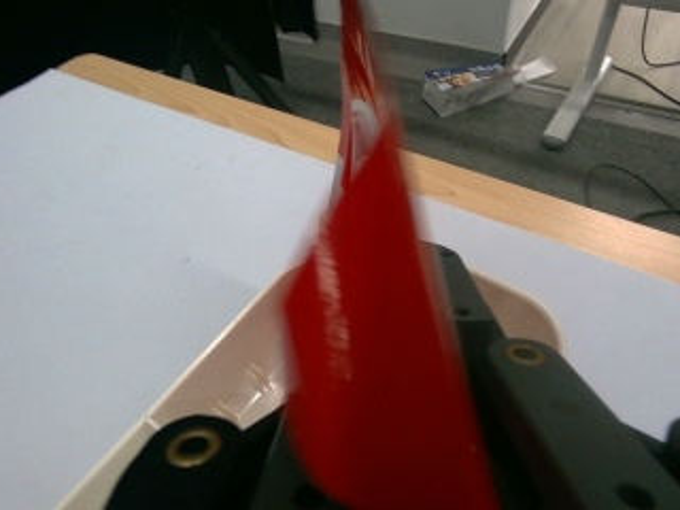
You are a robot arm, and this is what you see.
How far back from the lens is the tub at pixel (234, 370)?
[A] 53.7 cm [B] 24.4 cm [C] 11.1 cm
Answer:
[B]
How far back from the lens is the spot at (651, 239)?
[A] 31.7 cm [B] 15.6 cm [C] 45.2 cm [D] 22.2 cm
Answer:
[A]
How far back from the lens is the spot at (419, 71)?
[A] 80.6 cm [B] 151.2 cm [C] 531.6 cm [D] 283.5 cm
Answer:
[B]
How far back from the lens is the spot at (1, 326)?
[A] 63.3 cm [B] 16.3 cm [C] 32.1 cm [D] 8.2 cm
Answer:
[C]
